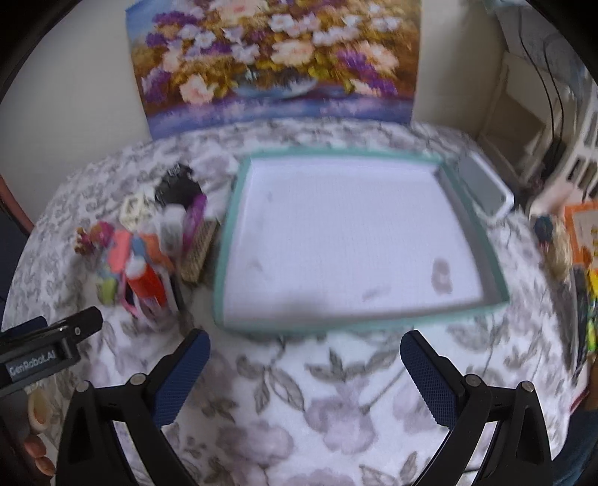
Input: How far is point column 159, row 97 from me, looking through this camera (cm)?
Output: Around 33.2 cm
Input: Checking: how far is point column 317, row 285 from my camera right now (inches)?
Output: Around 8.6 in
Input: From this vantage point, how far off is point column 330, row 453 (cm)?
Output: Around 14.0 cm
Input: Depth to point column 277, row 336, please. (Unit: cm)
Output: Around 19.6 cm
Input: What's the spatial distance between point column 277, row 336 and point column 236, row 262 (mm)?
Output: Around 88 mm
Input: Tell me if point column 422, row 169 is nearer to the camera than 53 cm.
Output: Yep
